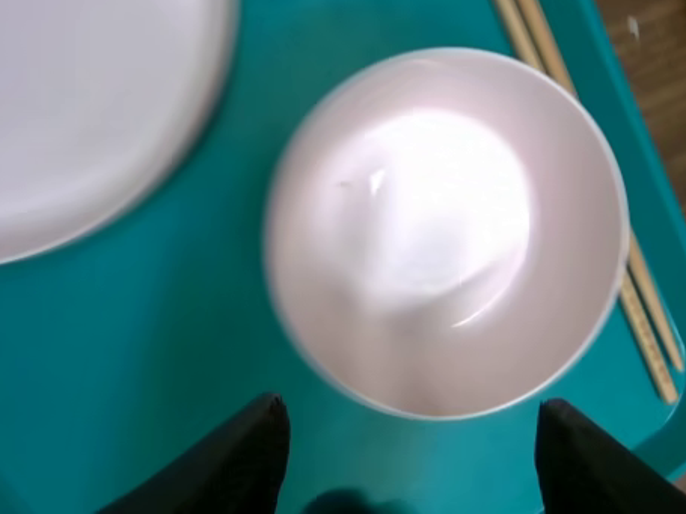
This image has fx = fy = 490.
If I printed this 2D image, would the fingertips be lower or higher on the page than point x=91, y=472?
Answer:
Higher
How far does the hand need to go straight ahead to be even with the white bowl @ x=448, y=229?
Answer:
114 mm
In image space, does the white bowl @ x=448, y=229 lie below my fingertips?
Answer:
No
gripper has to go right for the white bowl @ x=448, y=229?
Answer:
Yes
